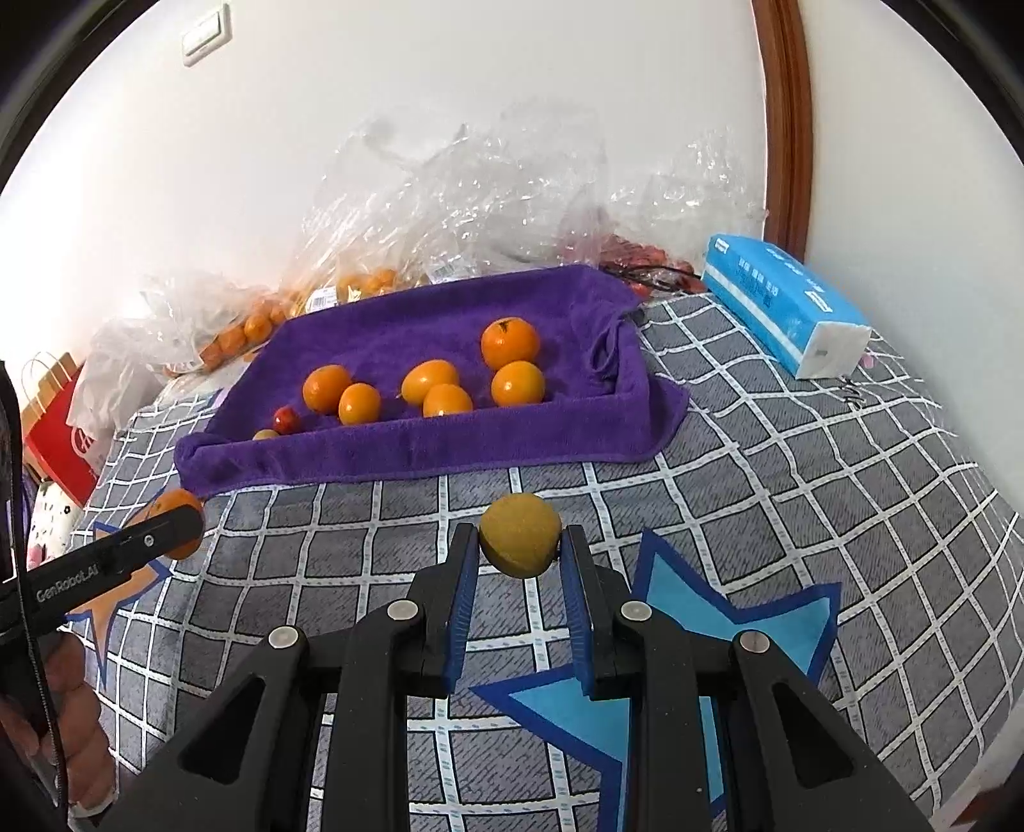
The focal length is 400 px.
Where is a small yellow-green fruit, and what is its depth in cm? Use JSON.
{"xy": [520, 530], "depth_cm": 11.3}
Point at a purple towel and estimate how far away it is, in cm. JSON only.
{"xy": [602, 411], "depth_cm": 20.7}
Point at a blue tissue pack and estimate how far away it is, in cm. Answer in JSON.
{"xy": [819, 336], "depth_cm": 21.3}
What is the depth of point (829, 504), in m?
0.17
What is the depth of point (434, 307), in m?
0.37
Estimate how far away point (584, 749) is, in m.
0.11
